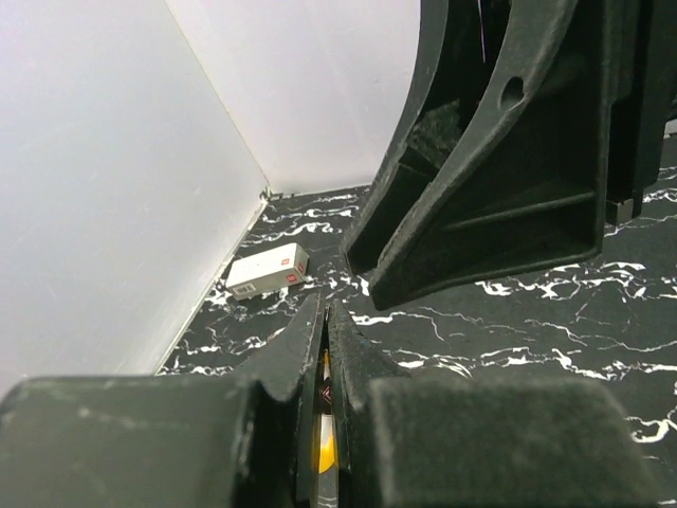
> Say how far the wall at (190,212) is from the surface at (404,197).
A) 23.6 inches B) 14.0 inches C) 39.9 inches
A
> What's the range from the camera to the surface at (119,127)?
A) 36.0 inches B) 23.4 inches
B
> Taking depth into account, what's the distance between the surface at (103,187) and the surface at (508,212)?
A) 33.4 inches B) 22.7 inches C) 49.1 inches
B
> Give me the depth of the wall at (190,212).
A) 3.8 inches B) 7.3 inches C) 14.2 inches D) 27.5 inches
D
